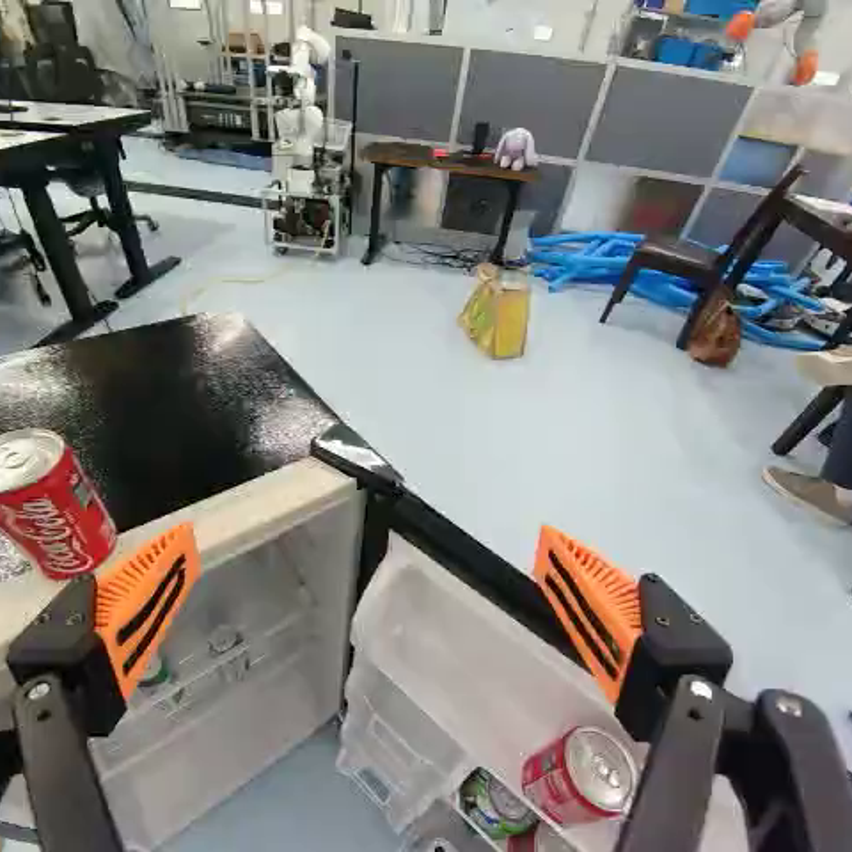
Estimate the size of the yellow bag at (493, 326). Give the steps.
Actual size ≈ 32.8 cm
Edges: (485, 351), (509, 284)
Size in pixels = √((509 − 485)² + (351 − 284)²) = 71 px
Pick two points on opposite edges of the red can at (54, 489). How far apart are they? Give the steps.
Actual size ≈ 6.2 cm
Edges: (9, 534), (79, 466)
Size in pixels = √((79 − 9)² + (534 − 466)²) = 98 px
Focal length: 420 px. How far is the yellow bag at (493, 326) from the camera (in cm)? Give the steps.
Depth = focal length × actual size / size in pixels = 420 × 32.8 / 71 = 194.0 cm
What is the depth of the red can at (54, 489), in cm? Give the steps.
Depth = focal length × actual size / size in pixels = 420 × 6.2 / 98 = 26.6 cm
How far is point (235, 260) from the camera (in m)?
2.81
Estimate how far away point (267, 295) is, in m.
2.46
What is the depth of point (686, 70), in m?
2.45
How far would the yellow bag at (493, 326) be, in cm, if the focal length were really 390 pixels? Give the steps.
Depth = focal length × actual size / size in pixels = 390 × 32.8 / 71 = 180.2 cm
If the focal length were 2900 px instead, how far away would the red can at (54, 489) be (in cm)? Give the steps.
Depth = focal length × actual size / size in pixels = 2900 × 6.2 / 98 = 183.5 cm
